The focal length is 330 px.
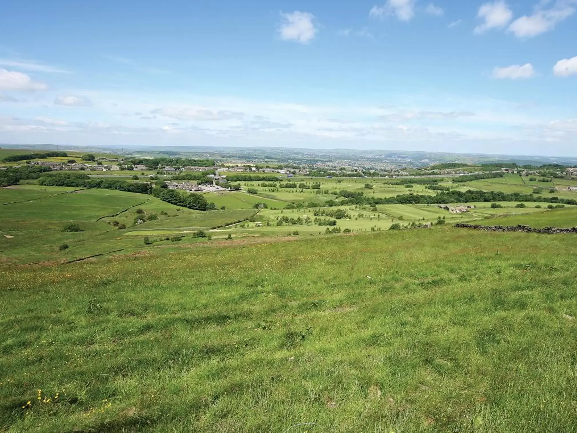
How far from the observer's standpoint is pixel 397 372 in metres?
7.22

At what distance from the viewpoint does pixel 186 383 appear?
7.42 meters

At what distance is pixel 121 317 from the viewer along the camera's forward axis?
12.1m

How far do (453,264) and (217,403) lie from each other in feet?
50.2

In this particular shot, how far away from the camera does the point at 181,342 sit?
9.73m

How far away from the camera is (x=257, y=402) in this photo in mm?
6529

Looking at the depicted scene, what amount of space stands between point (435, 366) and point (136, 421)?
6176mm

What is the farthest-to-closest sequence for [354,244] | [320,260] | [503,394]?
[354,244], [320,260], [503,394]

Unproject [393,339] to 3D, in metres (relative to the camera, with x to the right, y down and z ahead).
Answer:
(2.93, 3.39, 8.93)

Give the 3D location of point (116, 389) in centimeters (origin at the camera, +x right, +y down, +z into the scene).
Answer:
(-359, 369, 755)

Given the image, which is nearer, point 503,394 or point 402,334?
point 503,394

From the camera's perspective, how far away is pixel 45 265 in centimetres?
2637

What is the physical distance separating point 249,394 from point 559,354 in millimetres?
6792

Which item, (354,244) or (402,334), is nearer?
(402,334)

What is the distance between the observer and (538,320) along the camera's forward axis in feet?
30.2

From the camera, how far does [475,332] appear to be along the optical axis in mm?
8771

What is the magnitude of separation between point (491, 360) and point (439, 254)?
14319 mm

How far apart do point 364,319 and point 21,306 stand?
41.9 ft

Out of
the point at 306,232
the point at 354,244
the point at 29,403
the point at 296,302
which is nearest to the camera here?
the point at 29,403

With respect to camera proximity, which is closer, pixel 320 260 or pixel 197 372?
pixel 197 372

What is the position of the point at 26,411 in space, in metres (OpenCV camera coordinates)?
(-4.93, 3.74, 6.94)

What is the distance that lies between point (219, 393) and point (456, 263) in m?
15.2

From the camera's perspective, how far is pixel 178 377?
7831 millimetres
